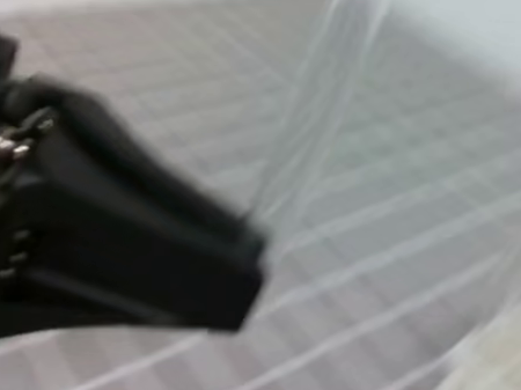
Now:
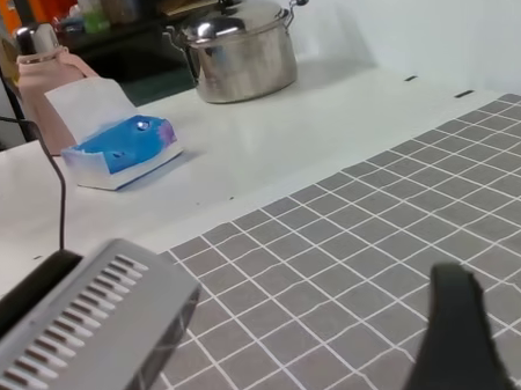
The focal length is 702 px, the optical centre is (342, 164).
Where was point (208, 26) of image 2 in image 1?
out of view
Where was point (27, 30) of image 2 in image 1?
out of view
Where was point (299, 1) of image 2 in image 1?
out of view
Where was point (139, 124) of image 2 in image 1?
out of view
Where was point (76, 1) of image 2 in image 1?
out of view
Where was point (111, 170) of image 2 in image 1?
out of view
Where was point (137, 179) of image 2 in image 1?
out of view
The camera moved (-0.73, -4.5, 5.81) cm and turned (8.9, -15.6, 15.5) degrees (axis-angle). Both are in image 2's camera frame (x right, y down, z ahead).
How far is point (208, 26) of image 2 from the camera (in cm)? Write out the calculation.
In image 1: out of view, so can't triangulate
Depth by eye ≈ 135.6 cm
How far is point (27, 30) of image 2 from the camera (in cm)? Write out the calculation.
In image 1: out of view, so can't triangulate
Depth by eye ≈ 121.6 cm
